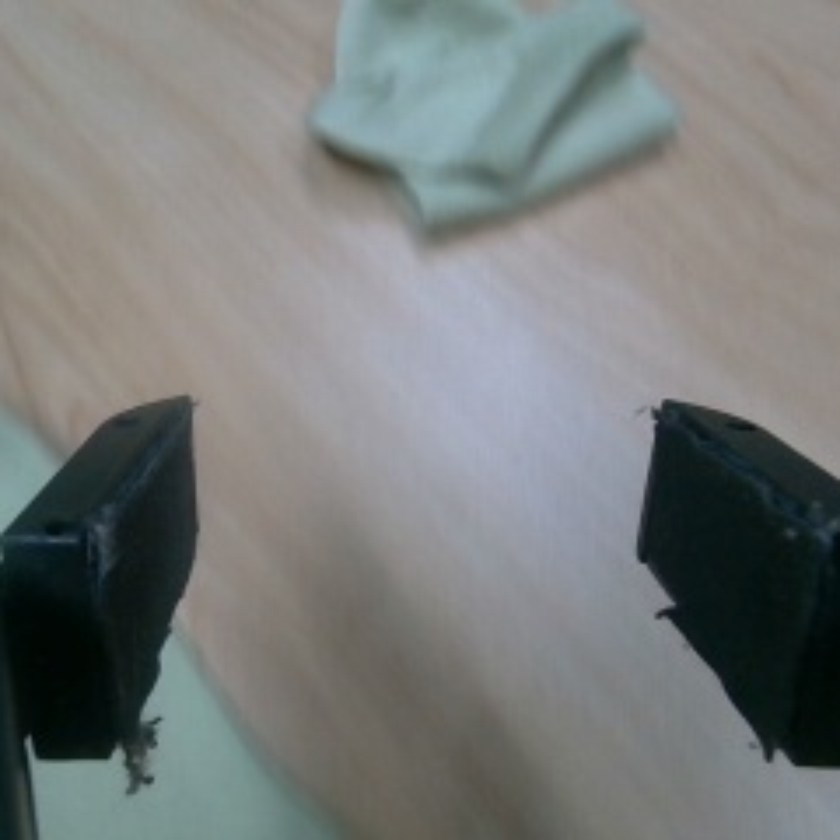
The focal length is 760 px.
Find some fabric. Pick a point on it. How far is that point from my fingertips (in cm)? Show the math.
Where the fingertips would meet: at (405, 463), depth ≈ 11.2 cm
Fabric: at (491, 99), depth ≈ 20.7 cm
Ahead = object depth - fingertip depth = 20.7 - 11.2 = 9.5 cm
Right of the fingertips ≈ 3.1 cm
Down from the fingertips ≈ -9.4 cm
Total distance = sqrt(ahead^2 + right^2 + down^2) = sqrt(9.5^2 + 3.1^2 + (-9.4)^2) = 13.7 cm
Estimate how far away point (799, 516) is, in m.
0.072
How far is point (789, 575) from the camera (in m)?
0.073
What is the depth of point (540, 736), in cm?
14.6
